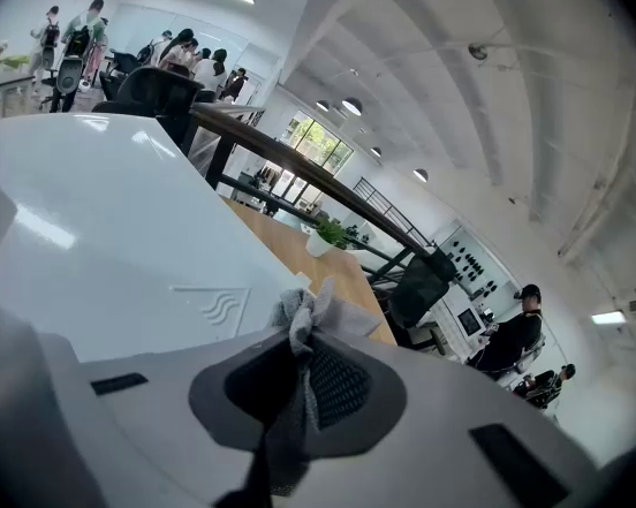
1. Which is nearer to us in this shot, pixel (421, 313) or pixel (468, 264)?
Pixel (421, 313) is nearer the lens.
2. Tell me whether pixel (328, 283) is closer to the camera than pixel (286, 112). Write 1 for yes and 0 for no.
1
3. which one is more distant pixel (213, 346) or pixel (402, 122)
I'd go with pixel (402, 122).
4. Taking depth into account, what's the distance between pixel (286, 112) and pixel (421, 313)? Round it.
Estimated: 6.8 m.
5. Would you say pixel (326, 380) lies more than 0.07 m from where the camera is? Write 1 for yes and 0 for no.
1
